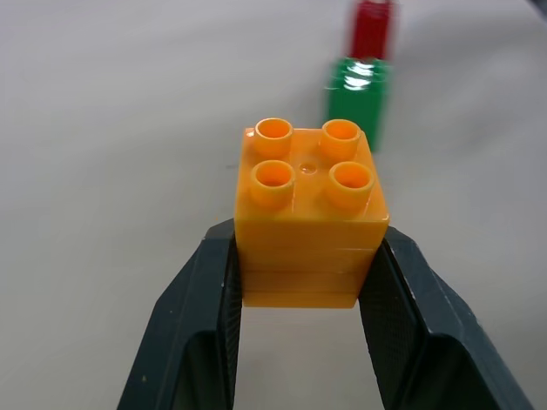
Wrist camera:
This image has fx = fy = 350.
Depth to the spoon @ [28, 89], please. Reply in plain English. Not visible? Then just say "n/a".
n/a

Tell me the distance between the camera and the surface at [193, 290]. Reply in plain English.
Somewhere near 0.07 m.

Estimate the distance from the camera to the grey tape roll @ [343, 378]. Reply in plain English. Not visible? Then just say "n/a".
n/a

